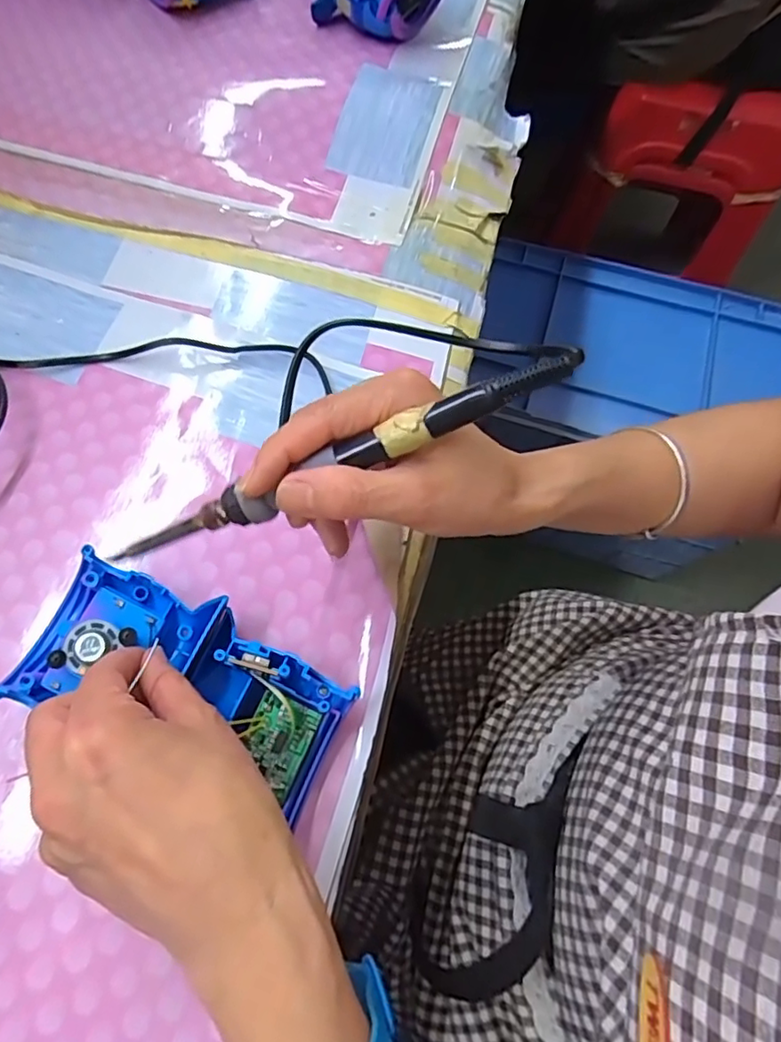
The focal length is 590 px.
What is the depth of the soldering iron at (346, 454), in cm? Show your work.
Edge pixels: (116, 561), (585, 355)
Real size across the line of sight ≈ 20.7 cm
Size in pixels = √((585 - 116)² + (561 - 355)²) = 512 px
Distance from the camera = focal length × real size / size in pixels = 590 × 20.7 / 512 = 23.9 cm
